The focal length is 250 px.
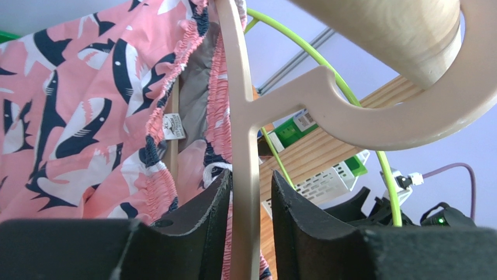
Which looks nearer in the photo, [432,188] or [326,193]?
[326,193]

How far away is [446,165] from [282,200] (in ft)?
2.847

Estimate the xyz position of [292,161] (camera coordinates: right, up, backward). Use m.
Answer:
(0.052, -0.024, -0.321)

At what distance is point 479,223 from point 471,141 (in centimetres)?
23.8

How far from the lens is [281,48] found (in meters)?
0.974

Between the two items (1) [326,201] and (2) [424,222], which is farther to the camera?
(1) [326,201]

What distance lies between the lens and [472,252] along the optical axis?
0.031 meters

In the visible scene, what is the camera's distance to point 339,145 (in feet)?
0.918

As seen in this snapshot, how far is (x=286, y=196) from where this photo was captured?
0.101 metres

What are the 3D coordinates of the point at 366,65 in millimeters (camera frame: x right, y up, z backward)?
(408, 273, -890)

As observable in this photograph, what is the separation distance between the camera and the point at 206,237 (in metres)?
0.066

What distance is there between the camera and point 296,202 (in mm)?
95

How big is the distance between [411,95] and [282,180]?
17.8 cm

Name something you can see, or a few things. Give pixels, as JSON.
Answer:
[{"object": "pink shorts", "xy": [75, 117]}, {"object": "stem", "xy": [245, 146]}]

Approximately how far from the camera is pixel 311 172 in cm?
30.6

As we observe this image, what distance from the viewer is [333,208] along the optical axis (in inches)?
21.74

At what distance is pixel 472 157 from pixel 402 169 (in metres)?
0.186

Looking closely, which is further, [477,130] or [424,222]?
[477,130]
